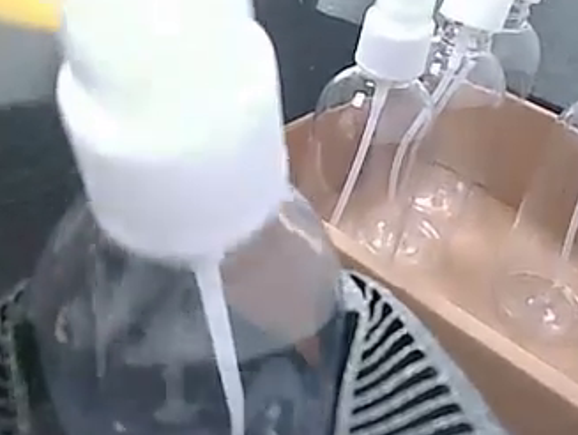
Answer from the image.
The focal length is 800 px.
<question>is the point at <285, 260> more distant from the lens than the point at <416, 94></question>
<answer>no</answer>
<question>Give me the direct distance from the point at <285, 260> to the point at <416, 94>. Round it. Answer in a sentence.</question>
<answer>The segment joining the point at <285, 260> and the point at <416, 94> has a length of 18 cm.</answer>
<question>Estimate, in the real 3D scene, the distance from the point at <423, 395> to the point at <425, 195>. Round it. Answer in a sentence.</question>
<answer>The estimated distance from the point at <425, 195> to the point at <423, 395> is 23 cm.</answer>
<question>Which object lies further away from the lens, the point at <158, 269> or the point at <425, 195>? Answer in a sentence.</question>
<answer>Comparing the point at <158, 269> with the point at <425, 195>, the object at greater depth is the point at <425, 195>.</answer>
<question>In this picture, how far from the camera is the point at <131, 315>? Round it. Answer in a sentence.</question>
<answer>The point at <131, 315> appears at a camera distance of 10 cm.</answer>
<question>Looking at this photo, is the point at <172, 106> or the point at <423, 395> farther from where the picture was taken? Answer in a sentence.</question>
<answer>Of the pair the point at <172, 106> and the point at <423, 395>, the one farther out is the point at <423, 395>.</answer>
